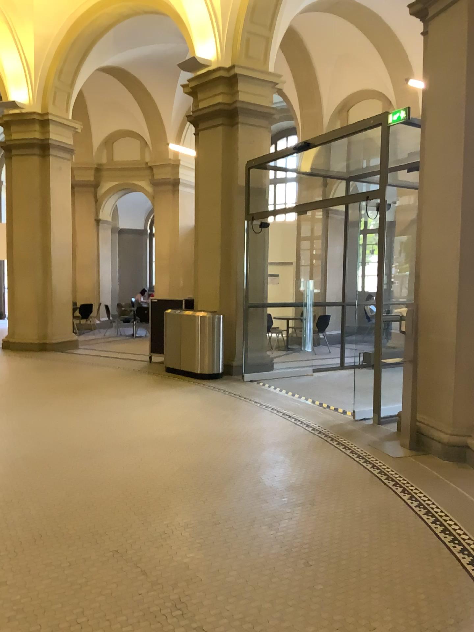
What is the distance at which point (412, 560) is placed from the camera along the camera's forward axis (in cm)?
289

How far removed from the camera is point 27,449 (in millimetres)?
4523

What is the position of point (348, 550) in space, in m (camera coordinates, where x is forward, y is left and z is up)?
(2.98, -0.63, -1.37)

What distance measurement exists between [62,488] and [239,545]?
4.81 feet

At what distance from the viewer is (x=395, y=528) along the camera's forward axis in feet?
10.7

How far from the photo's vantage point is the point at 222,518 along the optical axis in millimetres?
3332

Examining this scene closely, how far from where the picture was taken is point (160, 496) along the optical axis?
3.65m

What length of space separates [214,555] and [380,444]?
242 cm

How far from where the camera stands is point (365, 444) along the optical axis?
483 centimetres

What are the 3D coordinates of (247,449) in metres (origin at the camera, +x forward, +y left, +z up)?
(4.65, -0.10, -1.24)

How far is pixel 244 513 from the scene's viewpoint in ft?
11.2

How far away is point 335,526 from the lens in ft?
10.7

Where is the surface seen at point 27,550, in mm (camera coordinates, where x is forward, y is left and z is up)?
(2932, 1163, -1345)

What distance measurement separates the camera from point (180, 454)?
14.7 feet
